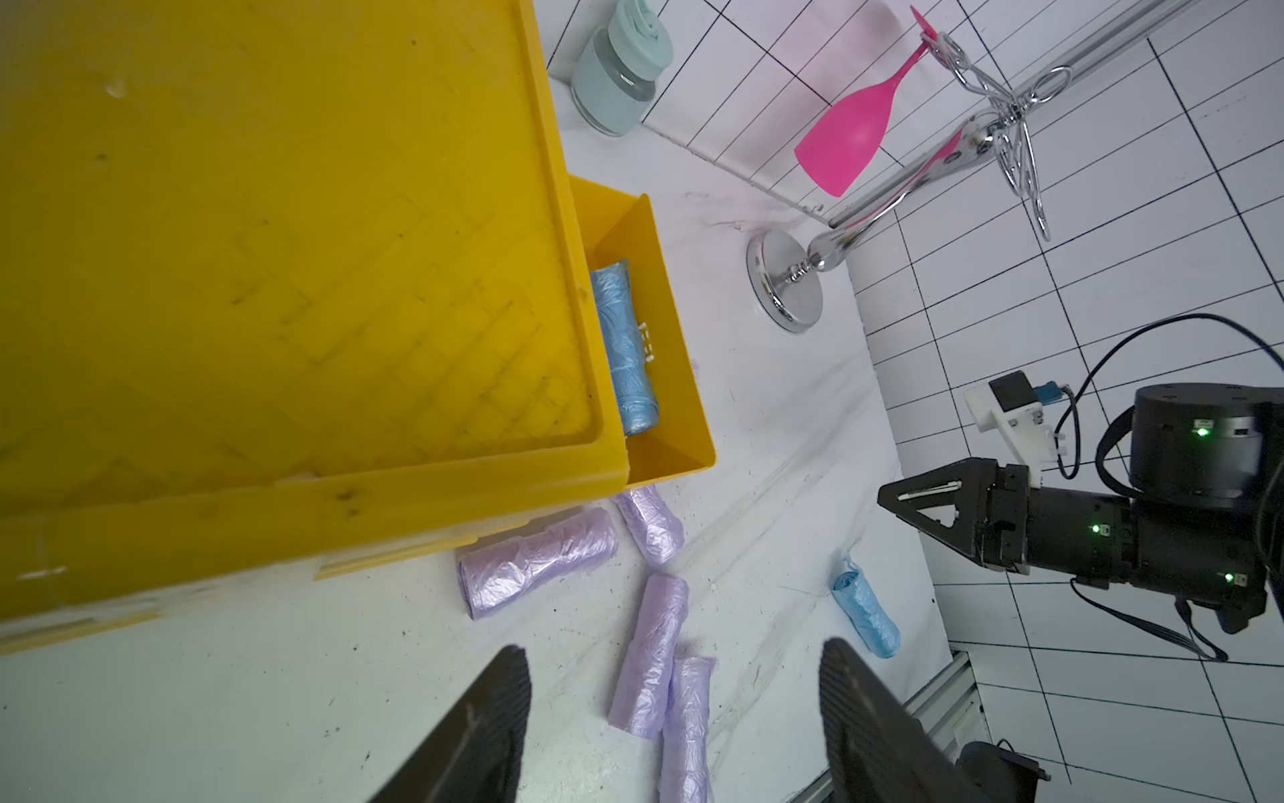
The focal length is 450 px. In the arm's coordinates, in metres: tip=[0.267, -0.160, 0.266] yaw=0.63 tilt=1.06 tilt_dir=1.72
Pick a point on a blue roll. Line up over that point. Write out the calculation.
Blue roll: pixel (612, 291)
Spot straight below the gripper: (401, 631)
Gap right in the image ≈ 0.063 m
Gap up in the image ≈ 0.194 m
Image right, in the arm's axes = (cos(yaw), sin(yaw)) = (cos(0.63), sin(0.63)) = (0.808, 0.589)
Image up, in the arm's axes = (-sin(yaw), cos(yaw)) = (-0.589, 0.808)
Move = gap right × image right + gap up × image up = 0.063 × (0.808, 0.589) + 0.194 × (-0.589, 0.808) = (-0.063, 0.194) m
Target = tip + move = (0.267, -0.160) + (-0.063, 0.194) = (0.204, 0.034) m
Distance to move = √((-0.063)² + 0.194²) = 0.204 m
Lined up to begin with (within 0.02 m)? 0.204 ≥ 0.02, so no
